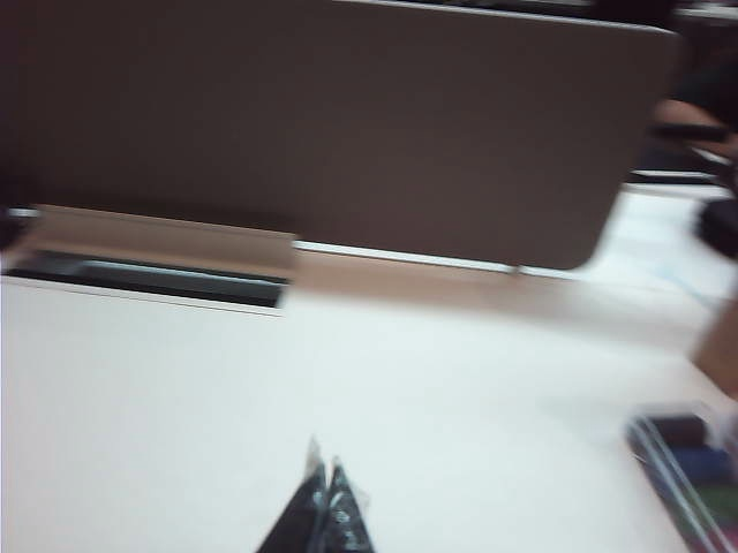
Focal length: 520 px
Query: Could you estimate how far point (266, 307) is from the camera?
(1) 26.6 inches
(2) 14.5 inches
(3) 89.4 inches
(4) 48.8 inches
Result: (1)
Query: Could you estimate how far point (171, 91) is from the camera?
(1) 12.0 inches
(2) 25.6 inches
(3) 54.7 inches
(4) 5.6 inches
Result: (2)
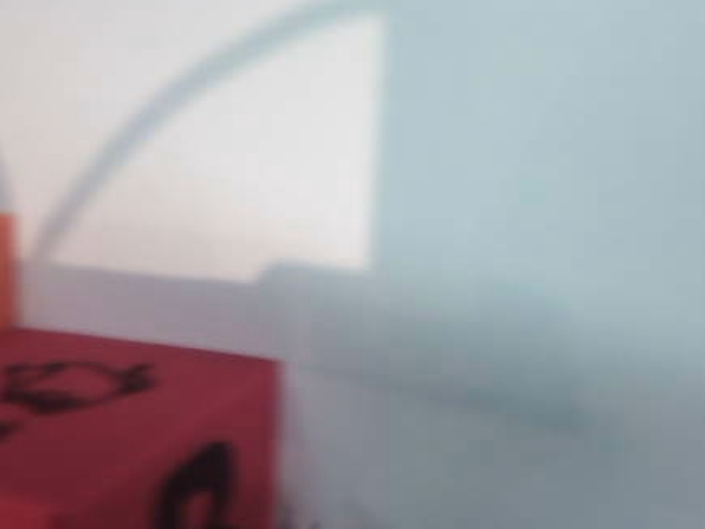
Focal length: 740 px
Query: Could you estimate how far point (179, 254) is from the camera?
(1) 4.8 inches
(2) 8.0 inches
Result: (1)
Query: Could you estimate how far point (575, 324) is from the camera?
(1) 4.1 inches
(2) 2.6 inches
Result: (1)
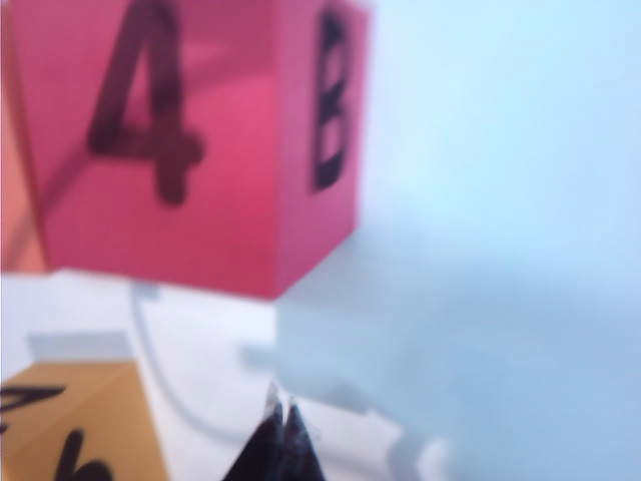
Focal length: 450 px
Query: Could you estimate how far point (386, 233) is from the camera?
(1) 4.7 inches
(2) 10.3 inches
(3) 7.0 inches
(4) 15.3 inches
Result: (1)
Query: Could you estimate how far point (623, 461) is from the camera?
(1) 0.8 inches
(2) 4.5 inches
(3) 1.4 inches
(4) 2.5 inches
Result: (2)
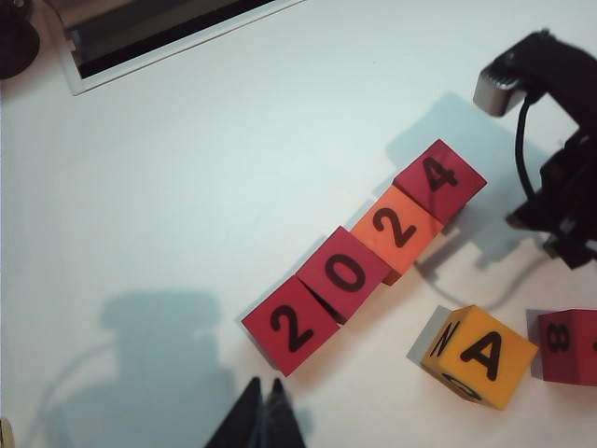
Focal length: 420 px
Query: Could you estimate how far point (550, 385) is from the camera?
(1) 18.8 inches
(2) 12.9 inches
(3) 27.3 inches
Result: (2)
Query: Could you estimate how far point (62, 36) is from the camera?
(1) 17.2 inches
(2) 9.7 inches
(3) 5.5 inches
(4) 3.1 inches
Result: (1)
